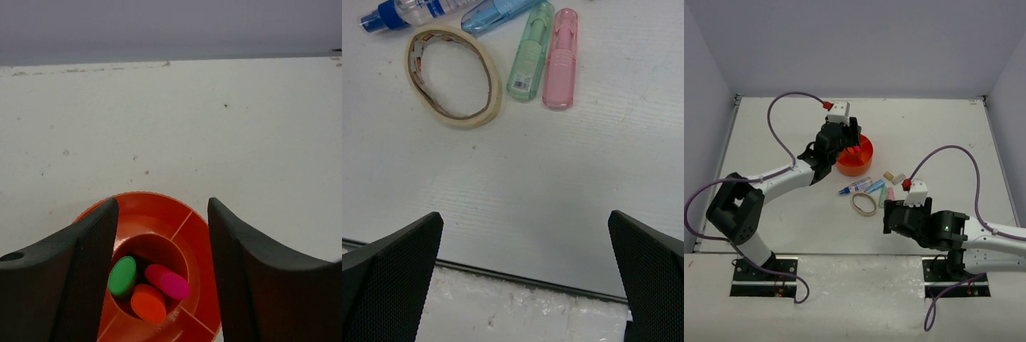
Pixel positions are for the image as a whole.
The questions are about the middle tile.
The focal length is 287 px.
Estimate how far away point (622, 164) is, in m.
0.252
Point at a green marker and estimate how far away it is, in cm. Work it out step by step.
Position in the image: (532, 51)
Edge pixels: (519, 46), (546, 55)
Span in pixels = √((546 − 519)² + (55 − 46)²) = 28 px
Real span ≈ 2.5 cm
Depth = focal length × real span ÷ span in pixels = 287 × 2.5 ÷ 28 = 25.6 cm
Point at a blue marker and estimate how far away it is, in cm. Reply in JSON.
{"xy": [501, 11], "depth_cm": 25.1}
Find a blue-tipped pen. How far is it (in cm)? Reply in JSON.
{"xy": [487, 17], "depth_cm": 25.3}
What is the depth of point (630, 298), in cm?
12.1
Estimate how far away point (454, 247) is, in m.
0.279
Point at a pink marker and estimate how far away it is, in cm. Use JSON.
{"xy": [560, 58], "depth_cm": 24.3}
